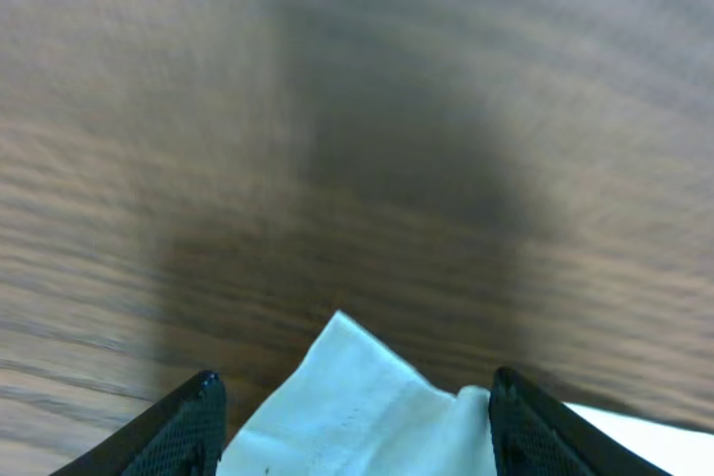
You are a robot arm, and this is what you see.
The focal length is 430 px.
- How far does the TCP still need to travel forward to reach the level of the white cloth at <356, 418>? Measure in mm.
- 7 mm
